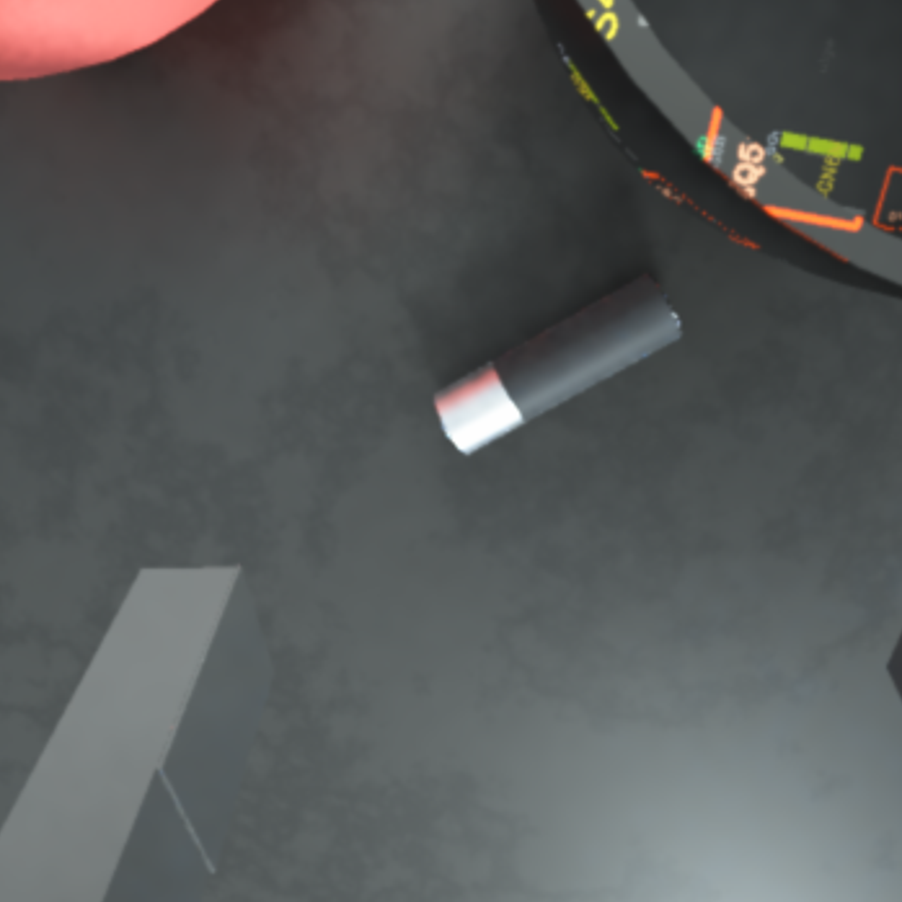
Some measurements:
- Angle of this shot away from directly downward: 14 degrees
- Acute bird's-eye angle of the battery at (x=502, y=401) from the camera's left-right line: 30 degrees
